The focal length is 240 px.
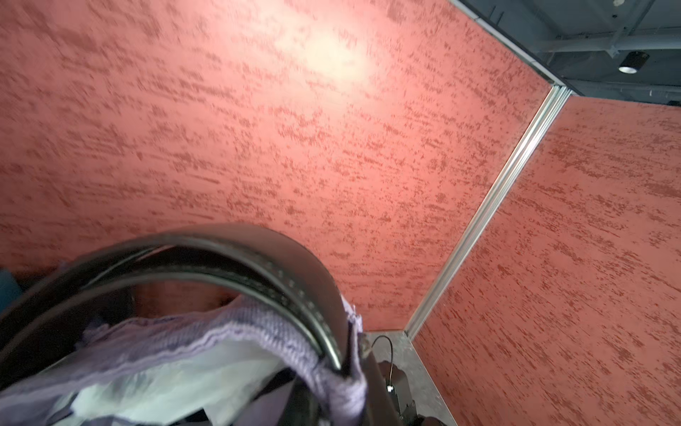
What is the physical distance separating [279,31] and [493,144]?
2.053 ft

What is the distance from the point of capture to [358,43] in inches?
18.07

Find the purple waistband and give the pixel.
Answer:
(220, 332)

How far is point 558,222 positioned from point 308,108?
2.313ft

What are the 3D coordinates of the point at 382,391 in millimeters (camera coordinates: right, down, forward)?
(12, 45, 64)

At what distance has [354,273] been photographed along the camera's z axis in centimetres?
78.0

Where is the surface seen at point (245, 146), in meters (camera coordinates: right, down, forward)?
(-0.190, -0.125, 0.489)

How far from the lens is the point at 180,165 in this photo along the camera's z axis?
0.471 m

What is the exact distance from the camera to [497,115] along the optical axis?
644 millimetres

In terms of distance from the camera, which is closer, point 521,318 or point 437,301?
point 521,318

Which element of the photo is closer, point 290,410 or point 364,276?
point 290,410

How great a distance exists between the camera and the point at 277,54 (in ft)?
1.407

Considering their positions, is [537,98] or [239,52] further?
[537,98]

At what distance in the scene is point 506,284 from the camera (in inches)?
28.87

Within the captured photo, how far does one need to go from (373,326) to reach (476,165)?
26.45 inches

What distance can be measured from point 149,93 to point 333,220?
0.444 metres

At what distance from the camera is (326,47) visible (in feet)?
1.460

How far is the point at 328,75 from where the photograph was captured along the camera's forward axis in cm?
46.9
